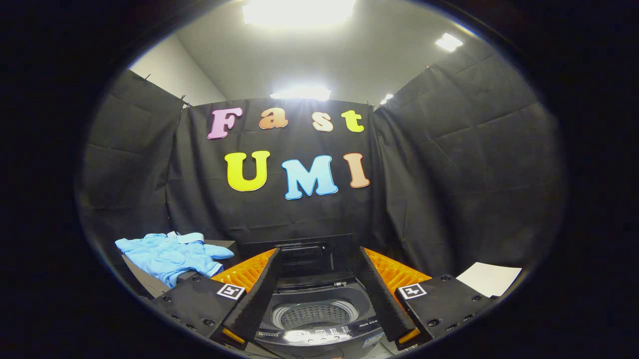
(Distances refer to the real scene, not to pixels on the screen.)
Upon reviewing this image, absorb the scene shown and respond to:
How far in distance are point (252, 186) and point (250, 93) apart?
2.915m

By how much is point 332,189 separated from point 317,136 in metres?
0.478

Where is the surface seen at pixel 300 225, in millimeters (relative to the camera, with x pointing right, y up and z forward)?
(-138, -267, 944)

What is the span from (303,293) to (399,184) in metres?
0.937

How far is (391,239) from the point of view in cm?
101.6

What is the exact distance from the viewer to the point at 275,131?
3.627ft

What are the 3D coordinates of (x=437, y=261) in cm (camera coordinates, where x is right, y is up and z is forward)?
(65.3, -49.7, 67.7)

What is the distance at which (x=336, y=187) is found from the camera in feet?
3.431

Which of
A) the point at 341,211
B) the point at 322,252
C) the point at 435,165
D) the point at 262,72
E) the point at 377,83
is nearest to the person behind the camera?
the point at 322,252

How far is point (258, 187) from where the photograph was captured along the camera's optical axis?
96.0 cm

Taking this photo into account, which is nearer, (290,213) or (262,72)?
(290,213)

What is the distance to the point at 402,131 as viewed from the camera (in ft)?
3.562

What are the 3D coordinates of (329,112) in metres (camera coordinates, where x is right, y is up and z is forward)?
(0.047, 0.734, 1.288)

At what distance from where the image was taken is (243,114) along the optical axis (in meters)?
1.082

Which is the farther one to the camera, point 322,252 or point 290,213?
point 290,213

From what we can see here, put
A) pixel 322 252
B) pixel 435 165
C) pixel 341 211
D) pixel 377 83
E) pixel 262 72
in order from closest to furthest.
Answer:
pixel 322 252, pixel 435 165, pixel 341 211, pixel 262 72, pixel 377 83

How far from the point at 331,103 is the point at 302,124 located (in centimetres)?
46.3

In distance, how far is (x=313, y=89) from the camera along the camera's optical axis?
2645mm

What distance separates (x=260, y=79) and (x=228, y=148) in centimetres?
235.6

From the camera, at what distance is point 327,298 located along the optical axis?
381mm

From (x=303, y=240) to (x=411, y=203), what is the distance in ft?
2.527

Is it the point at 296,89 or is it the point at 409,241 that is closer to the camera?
the point at 409,241

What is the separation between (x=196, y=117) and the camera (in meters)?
0.929
